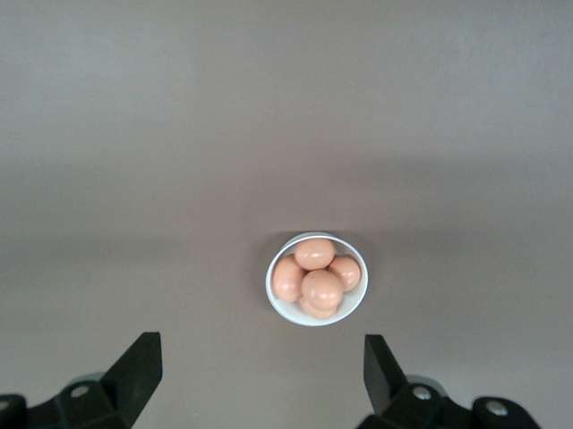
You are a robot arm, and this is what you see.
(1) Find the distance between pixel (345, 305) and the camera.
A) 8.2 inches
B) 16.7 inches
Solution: B
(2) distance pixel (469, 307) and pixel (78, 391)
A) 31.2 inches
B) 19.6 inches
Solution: B
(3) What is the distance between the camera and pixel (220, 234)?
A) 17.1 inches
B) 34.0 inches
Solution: A
